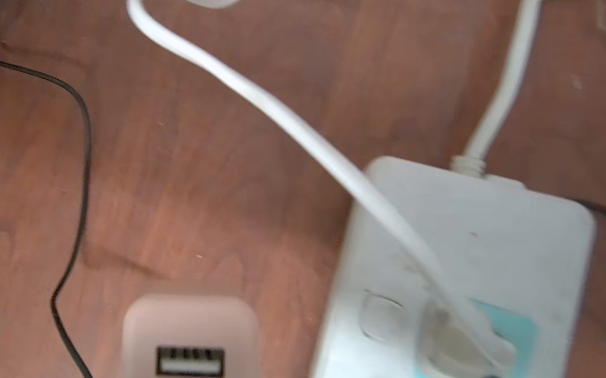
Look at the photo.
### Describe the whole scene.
A white power strip lies on a reddish-brown wooden surface with a white plug pushed into its light blue socket area. To its left is a pale pink adapter with a USB port, and a thin black cable curves along the left side. The image is somewhat blurry.

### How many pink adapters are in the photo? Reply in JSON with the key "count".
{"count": 1}

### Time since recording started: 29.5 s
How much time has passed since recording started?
29.5 seconds have passed since recording started.

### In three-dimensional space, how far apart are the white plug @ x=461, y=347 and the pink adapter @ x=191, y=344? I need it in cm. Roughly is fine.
12 centimeters

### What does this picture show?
It shows a white power strip with a plug in it, a pale pink USB adapter and some cables on a brown wooden surface.

